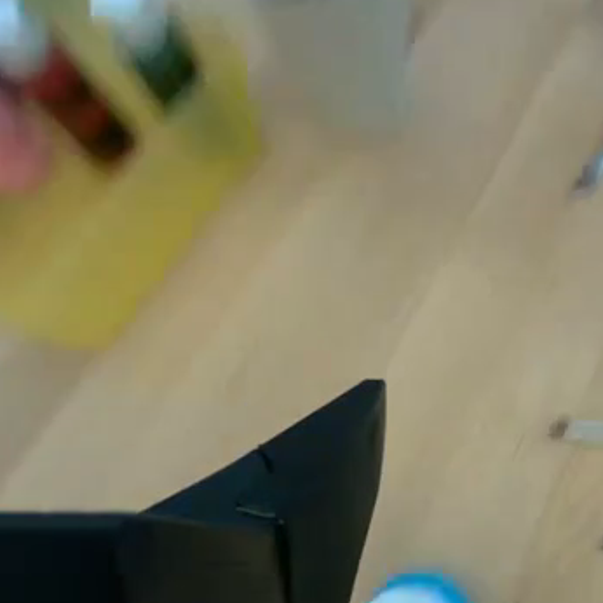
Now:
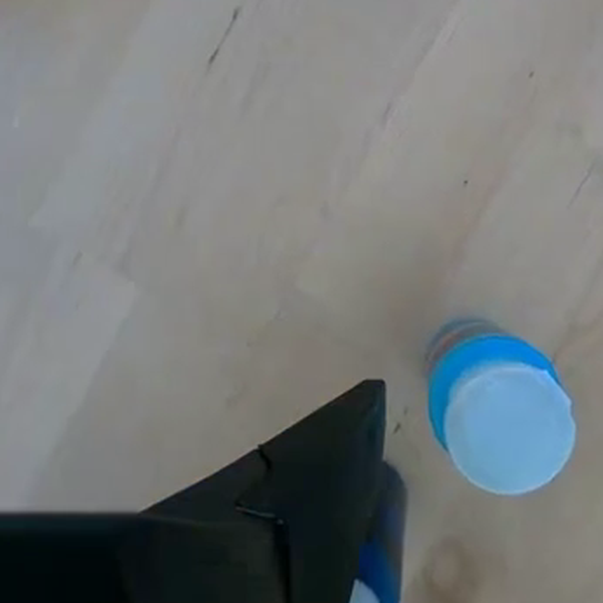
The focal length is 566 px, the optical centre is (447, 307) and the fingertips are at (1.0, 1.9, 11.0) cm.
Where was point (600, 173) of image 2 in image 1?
[531, 437]
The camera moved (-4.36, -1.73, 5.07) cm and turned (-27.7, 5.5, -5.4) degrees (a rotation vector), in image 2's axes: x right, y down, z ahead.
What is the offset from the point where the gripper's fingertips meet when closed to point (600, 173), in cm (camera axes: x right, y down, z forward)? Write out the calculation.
Match in image 1: (531, 437)
Lens distortion: small
Without the rotation = (531, 437) rotated by (27.7, -5.5, 5.4) degrees = (476, 163)
Parallax in x = 476 − 600 = -124 px
Pixels from centre = 476 − 447 = 29 px
Depth = (focal length × move right − pixels from centre × move ahead) ÷ parallax = (566 × (-4.36) − 29 × 5.07) ÷ (-124) = (-2467.76 − 147.03) ÷ (-124) = -2614.79 ÷ (-124) = 21.1 cm
Right of the camera = (x − centre x) × depth ÷ focal length = (600 − 447) × 21.1 ÷ 566 = 5.7 cm
Down from the camera = (y − centre y) × depth ÷ focal length = (173 − 307) × 21.1 ÷ 566 = -5.0 cm
Offset = (right, down, depth) − fingertips = (5.7, -5.0, 21.1) − (1.0, 1.9, 11.0) = (4.7, -6.9, 10.1) cm
If I closed now, would that point be between the fingertips? no
